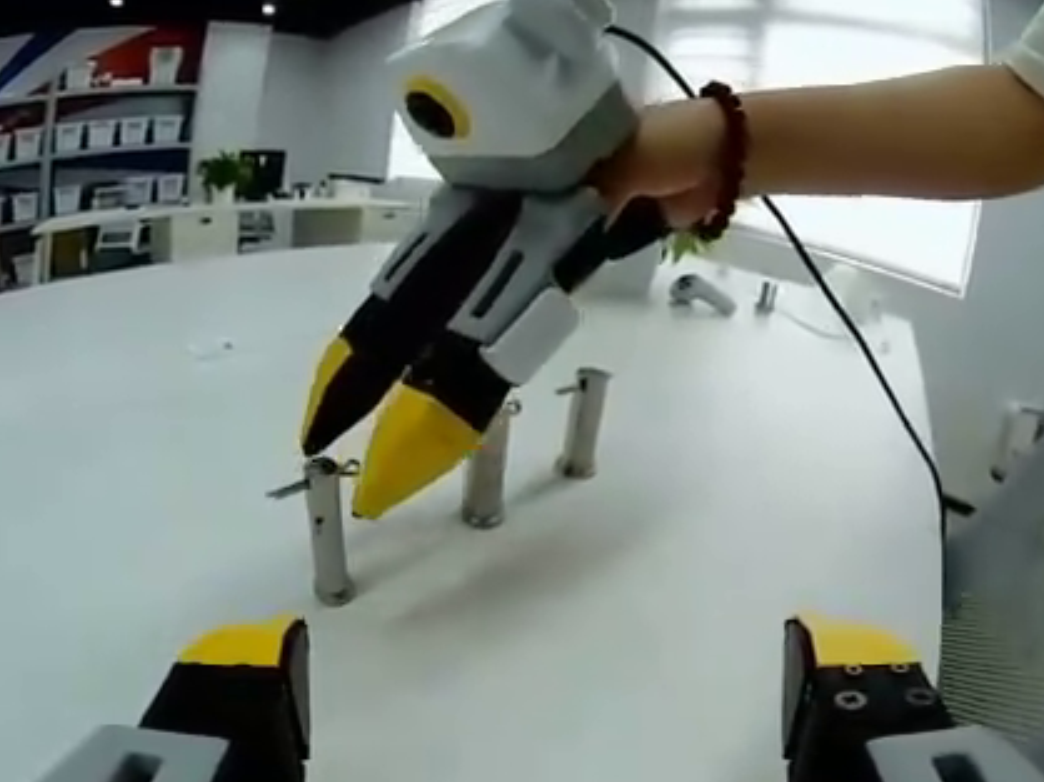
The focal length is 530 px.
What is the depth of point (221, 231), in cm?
243.0
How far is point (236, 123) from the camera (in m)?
4.011
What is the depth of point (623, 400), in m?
0.451
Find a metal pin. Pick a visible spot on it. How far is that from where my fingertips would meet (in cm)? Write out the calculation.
Where the fingertips would meet: pixel (553, 641), depth ≈ 11.6 cm
Metal pin: pixel (578, 460), depth ≈ 32.0 cm
Ahead = object depth − fingertip depth = 32.0 − 11.6 = 20.4 cm
Right of the fingertips ≈ 2.1 cm
Down from the fingertips ≈ -1.8 cm
Straight-line distance = √(ahead² + right² + down²) = √(20.4² + 2.1² + (-1.8)²) = 20.6 cm
